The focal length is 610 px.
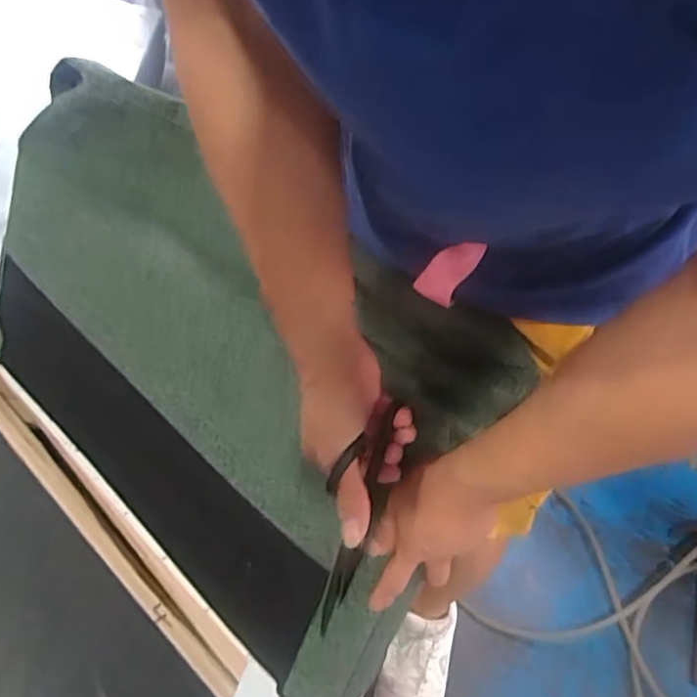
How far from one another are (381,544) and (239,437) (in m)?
0.17

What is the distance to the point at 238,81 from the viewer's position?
0.35m

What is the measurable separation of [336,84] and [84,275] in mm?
545

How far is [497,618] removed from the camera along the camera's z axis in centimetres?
107.4

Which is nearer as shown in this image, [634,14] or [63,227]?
[634,14]

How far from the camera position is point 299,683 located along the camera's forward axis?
1.932 feet

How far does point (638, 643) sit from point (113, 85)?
3.825 ft

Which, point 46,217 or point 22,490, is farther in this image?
point 22,490

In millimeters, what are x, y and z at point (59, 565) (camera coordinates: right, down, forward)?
(-393, 295, 839)

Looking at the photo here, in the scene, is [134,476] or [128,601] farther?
[128,601]

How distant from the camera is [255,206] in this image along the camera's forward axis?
1.236 feet

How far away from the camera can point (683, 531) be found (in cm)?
116.4

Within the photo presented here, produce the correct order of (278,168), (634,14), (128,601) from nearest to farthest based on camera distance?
(634,14)
(278,168)
(128,601)

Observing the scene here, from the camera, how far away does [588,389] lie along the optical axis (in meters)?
0.34

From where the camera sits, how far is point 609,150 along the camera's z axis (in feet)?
0.73

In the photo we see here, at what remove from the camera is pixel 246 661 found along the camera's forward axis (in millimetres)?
652

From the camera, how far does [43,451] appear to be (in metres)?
0.90

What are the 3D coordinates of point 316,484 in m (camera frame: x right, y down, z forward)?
(-0.029, 0.123, 0.555)

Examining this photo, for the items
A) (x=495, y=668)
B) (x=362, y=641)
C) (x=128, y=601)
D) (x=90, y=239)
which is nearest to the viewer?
(x=362, y=641)

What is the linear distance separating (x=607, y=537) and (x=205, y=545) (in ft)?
2.79

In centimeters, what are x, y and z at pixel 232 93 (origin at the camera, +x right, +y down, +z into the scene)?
(-6.7, -14.7, 34.9)

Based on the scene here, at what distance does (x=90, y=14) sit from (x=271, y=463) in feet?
6.60

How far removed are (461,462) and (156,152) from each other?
0.51m
